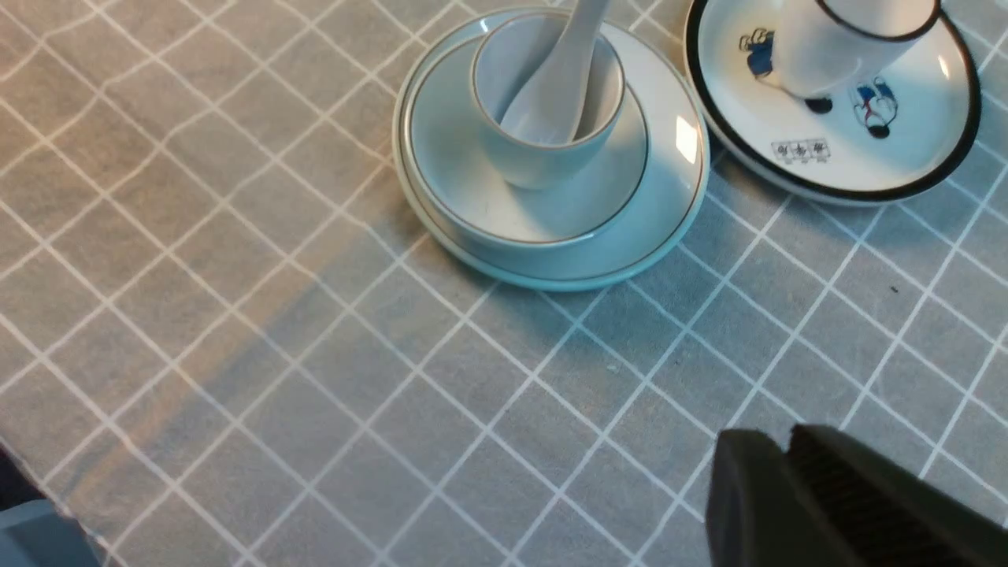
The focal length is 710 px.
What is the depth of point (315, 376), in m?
0.37
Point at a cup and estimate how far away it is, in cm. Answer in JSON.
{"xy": [841, 38], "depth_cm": 38.4}
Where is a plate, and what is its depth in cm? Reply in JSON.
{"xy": [862, 148], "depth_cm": 45.1}
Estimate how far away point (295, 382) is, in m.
0.37
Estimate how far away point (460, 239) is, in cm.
38.3
